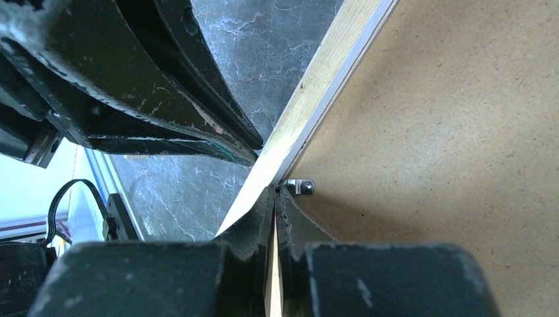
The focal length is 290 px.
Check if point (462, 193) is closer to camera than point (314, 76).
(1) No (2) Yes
(2) Yes
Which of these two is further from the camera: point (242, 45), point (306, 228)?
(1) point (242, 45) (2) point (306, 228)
(1) point (242, 45)
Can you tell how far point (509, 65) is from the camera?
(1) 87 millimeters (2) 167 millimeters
(1) 87 millimeters
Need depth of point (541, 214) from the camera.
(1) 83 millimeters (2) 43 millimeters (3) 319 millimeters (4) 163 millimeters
(1) 83 millimeters
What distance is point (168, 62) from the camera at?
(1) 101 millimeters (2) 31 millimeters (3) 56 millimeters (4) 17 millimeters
(1) 101 millimeters
